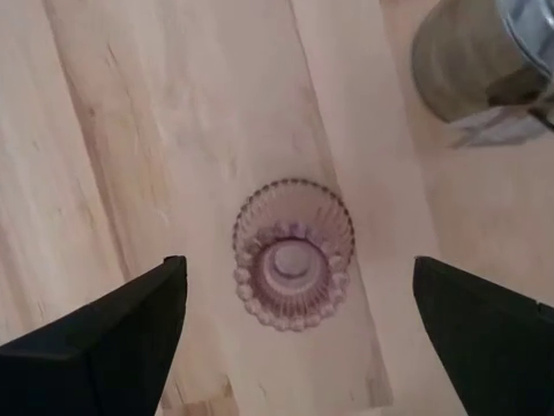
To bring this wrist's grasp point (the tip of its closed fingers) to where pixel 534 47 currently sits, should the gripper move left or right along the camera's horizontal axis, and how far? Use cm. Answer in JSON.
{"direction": "right", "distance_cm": 7.6}

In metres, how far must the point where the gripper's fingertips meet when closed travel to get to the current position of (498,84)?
0.106

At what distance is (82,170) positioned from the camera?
0.734 ft

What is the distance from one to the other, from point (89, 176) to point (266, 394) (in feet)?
0.564

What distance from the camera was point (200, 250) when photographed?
22.4cm

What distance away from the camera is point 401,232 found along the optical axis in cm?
21.8

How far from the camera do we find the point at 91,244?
0.744 ft

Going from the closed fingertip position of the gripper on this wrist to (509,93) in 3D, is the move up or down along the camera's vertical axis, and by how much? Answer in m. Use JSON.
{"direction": "up", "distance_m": 0.063}

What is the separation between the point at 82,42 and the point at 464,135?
22.8cm

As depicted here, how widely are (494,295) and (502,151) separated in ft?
0.530

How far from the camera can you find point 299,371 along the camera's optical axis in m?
0.227

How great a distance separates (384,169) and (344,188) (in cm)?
2.5

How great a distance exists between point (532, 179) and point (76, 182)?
266 millimetres

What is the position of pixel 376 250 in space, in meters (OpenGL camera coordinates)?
(0.058, -0.025, -0.219)

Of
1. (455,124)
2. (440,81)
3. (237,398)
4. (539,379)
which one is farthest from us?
(237,398)

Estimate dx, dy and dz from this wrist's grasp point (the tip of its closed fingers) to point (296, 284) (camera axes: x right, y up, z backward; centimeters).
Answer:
(-0.1, -0.8, -2.9)

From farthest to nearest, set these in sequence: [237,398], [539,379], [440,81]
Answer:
1. [237,398]
2. [440,81]
3. [539,379]

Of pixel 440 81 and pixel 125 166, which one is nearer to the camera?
pixel 440 81

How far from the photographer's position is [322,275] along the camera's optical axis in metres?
0.134

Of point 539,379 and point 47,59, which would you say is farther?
point 47,59

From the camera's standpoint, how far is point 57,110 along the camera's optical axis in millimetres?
221

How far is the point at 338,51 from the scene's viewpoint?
0.694ft

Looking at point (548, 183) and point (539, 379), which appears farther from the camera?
point (548, 183)

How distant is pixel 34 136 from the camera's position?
0.223m

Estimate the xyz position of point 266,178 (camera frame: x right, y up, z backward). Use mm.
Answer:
(-7, 17, -219)

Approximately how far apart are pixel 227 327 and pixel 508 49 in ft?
0.637

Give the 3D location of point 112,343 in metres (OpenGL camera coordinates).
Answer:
(-0.029, -0.024, -0.064)
